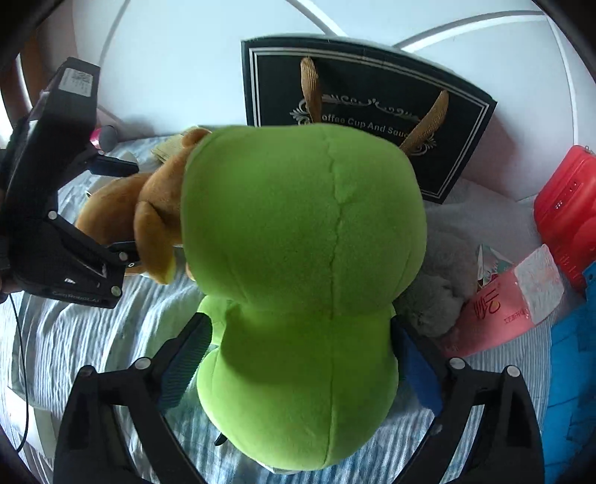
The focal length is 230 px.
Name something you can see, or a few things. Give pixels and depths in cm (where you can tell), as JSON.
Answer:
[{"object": "pink tissue pack", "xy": [510, 305]}, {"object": "green plush", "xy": [301, 238], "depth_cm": 7.5}]

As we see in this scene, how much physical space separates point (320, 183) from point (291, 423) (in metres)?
0.091

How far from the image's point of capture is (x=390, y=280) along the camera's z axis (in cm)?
8.4

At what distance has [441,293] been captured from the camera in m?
0.140

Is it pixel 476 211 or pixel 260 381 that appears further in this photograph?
pixel 476 211

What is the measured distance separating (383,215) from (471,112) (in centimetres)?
22.2

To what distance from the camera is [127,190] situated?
14.8 cm

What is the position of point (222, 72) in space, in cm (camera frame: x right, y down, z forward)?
(-12.4, -29.4, 27.4)

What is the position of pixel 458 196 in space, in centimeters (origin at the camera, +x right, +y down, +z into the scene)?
(26.0, -9.1, 29.7)

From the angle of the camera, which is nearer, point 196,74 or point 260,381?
point 260,381

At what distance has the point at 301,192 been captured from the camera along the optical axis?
0.073 metres

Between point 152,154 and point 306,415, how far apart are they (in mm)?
438

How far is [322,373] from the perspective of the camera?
78 millimetres

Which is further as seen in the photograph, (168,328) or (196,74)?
(196,74)

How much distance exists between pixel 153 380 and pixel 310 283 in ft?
0.225

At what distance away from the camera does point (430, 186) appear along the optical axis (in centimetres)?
26.1

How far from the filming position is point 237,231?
76 mm

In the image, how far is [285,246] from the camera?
0.247ft
